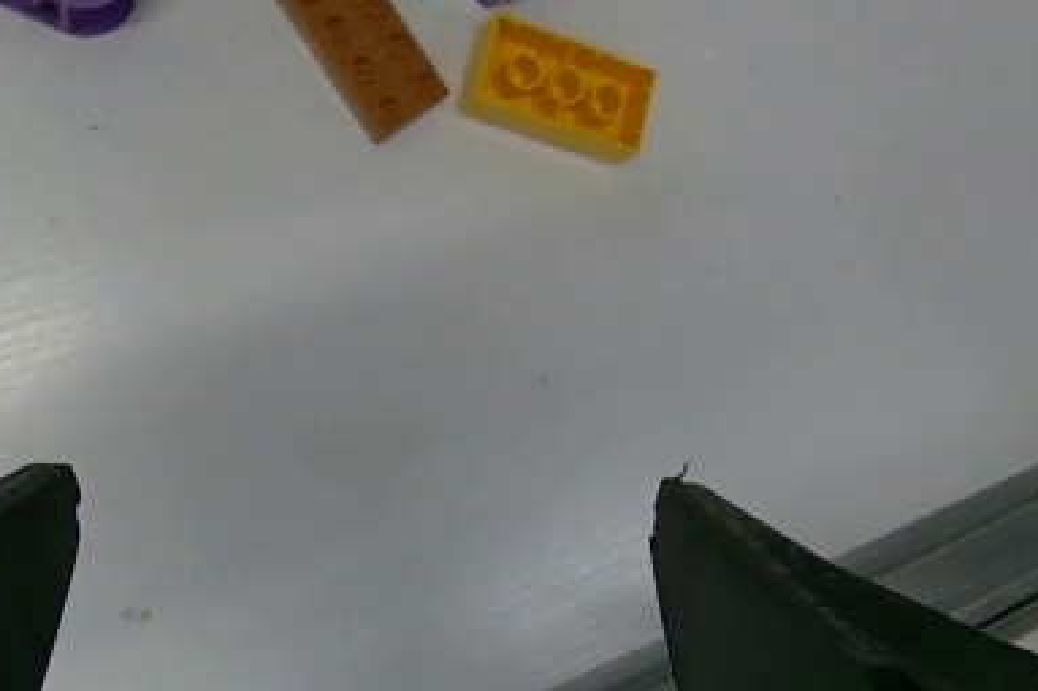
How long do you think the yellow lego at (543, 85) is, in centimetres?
6.8 centimetres
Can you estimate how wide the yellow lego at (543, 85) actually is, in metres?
0.036 metres
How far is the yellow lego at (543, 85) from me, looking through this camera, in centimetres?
37.1 centimetres
